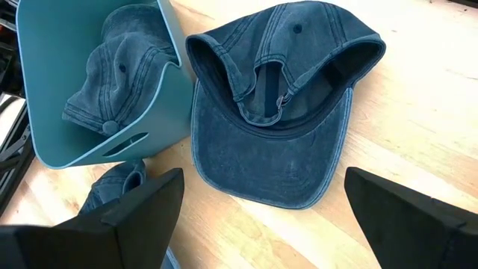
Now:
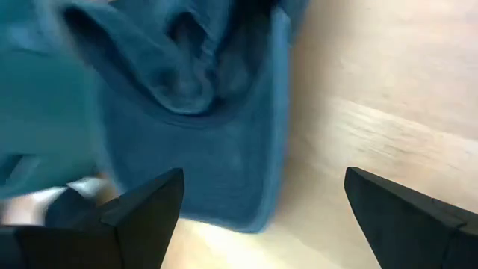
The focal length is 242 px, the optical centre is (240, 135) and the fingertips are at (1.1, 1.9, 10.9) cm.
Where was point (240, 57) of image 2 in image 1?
[303, 98]
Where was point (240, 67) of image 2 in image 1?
[302, 105]
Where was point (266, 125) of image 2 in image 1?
[321, 145]
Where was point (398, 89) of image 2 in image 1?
[394, 138]
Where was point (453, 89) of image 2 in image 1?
[423, 145]
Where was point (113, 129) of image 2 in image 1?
[204, 127]
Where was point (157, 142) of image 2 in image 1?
[232, 141]
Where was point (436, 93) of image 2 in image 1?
[415, 145]
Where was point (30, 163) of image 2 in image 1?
[139, 138]
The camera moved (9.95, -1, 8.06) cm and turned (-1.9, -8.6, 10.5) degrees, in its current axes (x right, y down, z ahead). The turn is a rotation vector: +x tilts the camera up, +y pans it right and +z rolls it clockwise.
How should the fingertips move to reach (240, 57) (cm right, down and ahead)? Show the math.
In image 1: (303, 98)
Lens distortion: small
With the camera's turn undone = (303, 98) rotated by (1.9, 8.6, -10.5) degrees = (335, 73)
Shift in x = 335 − 240 = 95 px
Pixels from centre = 335 − 240 = 95 px
Depth = (focal length × move right − pixels from centre × move ahead) / shift = (242 × 9.95 − 95 × 8.06) / 95 = (2407.9 − 765.7) / 95 = 1642.2 / 95 = 17.3 cm
Right of the camera = (x − centre x) × depth / focal length = (240 − 240) × 17.3 / 242 = 0.0 cm
Down from the camera = (y − centre y) × depth / focal length = (57 − 135) × 17.3 / 242 = -5.6 cm
From the fingertips = (right, down, depth) − fingertips = (0.0, -5.6, 17.3) − (1.1, 1.9, 10.9) = (-1.1, -7.5, 6.4) cm
Between the fingers? no
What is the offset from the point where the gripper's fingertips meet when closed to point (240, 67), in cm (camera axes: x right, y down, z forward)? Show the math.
In image 1: (302, 105)
Lens distortion: small
With the camera's turn undone = (302, 105) rotated by (1.9, 8.6, -10.5) degrees = (335, 80)
Shift in x = 335 − 240 = 95 px
Pixels from centre = 335 − 240 = 95 px
Depth = (focal length × move right − pixels from centre × move ahead) / shift = (242 × 9.95 − 95 × 8.06) / 95 = (2407.9 − 765.7) / 95 = 1642.2 / 95 = 17.3 cm
Right of the camera = (x − centre x) × depth / focal length = (240 − 240) × 17.3 / 242 = 0.0 cm
Down from the camera = (y − centre y) × depth / focal length = (67 − 135) × 17.3 / 242 = -4.9 cm
From the fingertips = (right, down, depth) − fingertips = (0.0, -4.9, 17.3) − (1.1, 1.9, 10.9) = (-1.1, -6.8, 6.4) cm
Between the fingers? no
